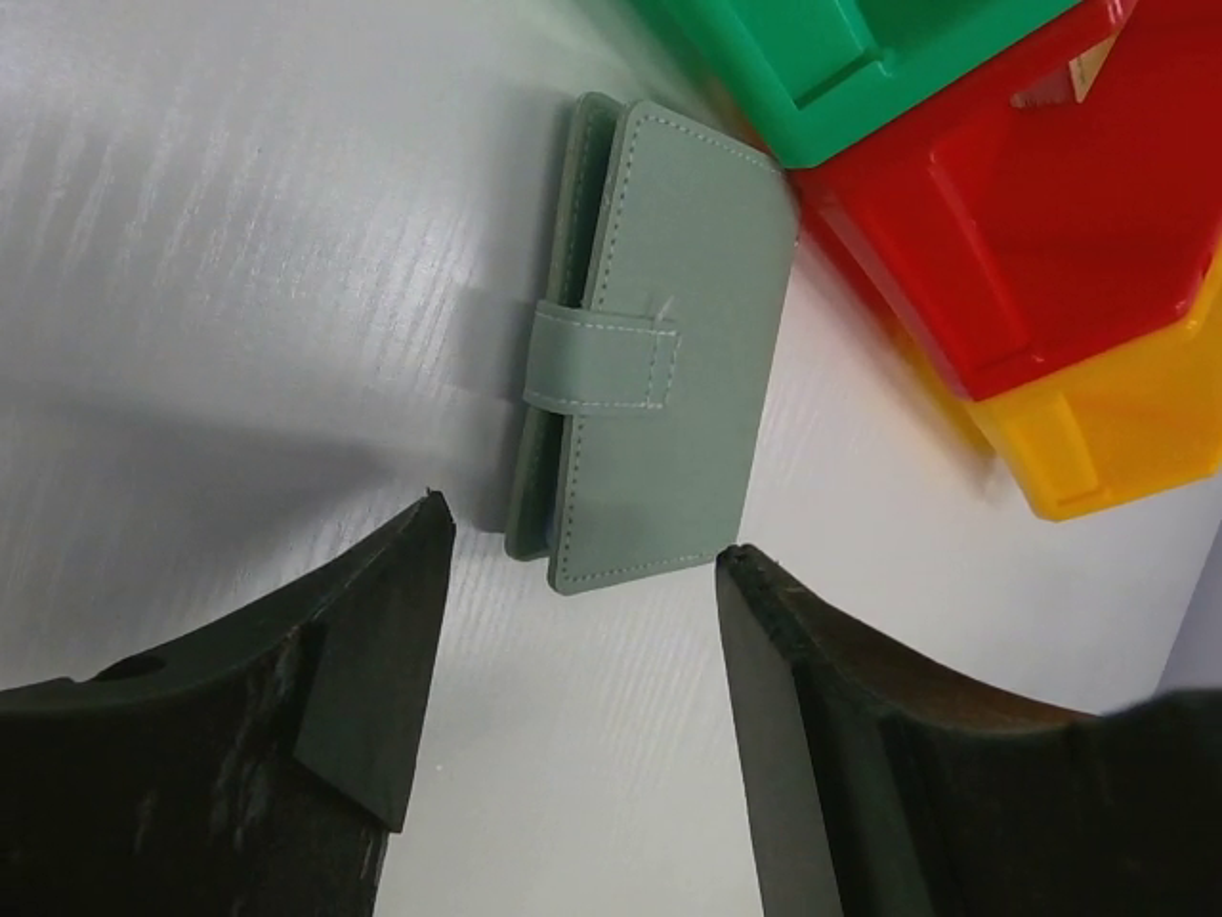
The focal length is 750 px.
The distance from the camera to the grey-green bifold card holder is 16 centimetres.
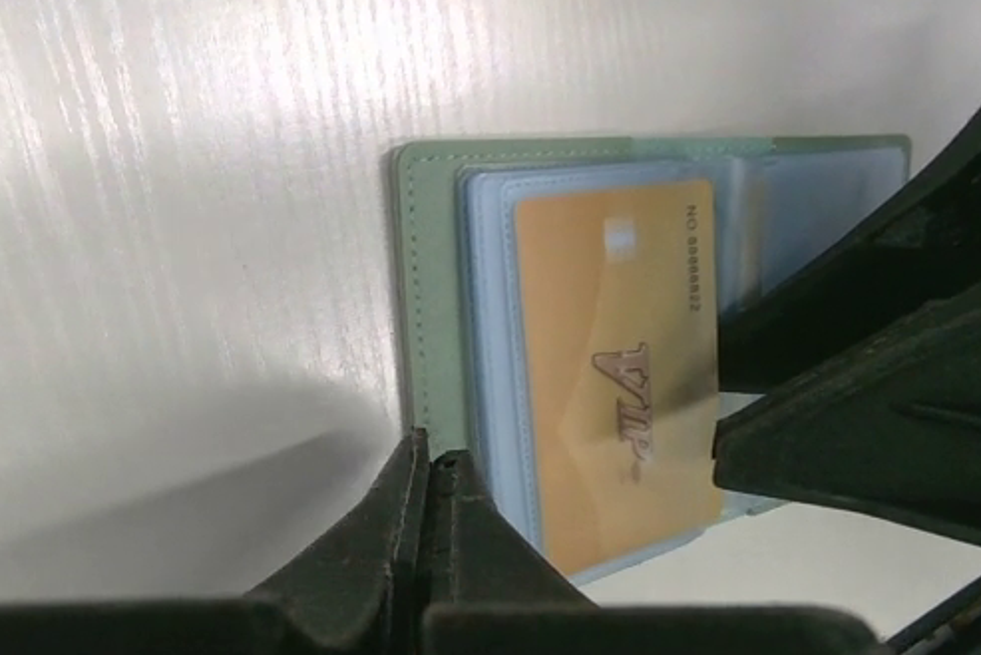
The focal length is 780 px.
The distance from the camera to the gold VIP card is 17 centimetres.
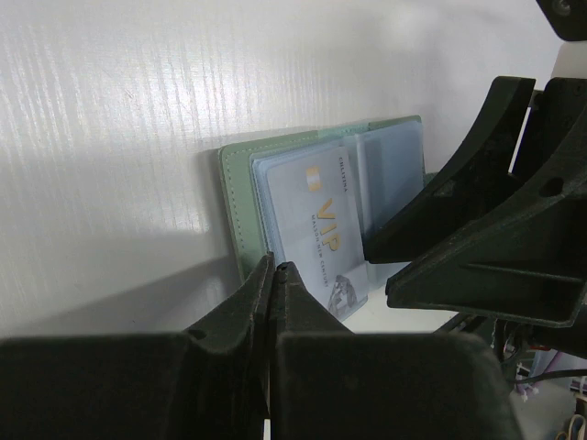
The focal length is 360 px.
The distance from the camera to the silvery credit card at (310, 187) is 17 centimetres.
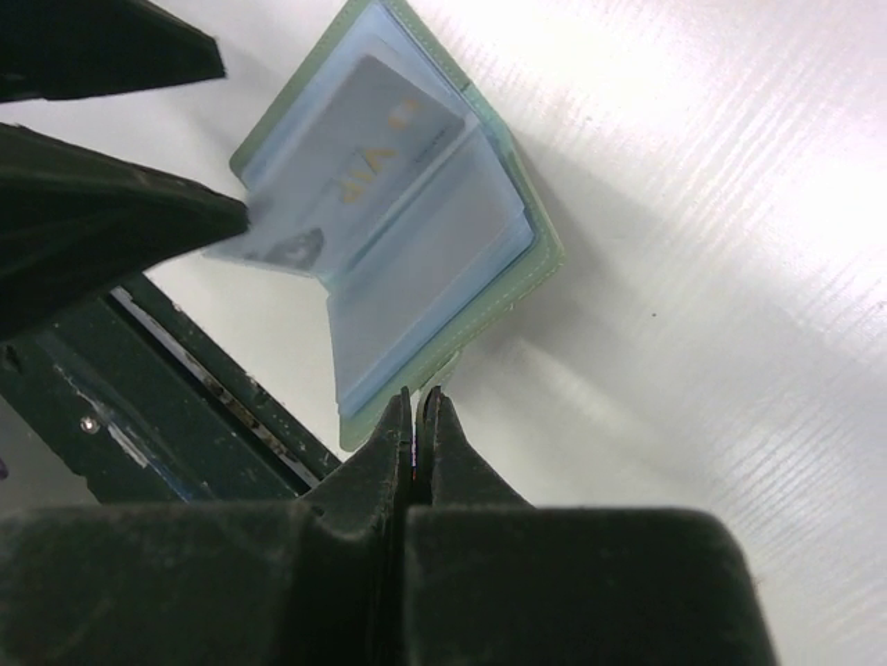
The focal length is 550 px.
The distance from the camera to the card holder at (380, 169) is 18 centimetres.
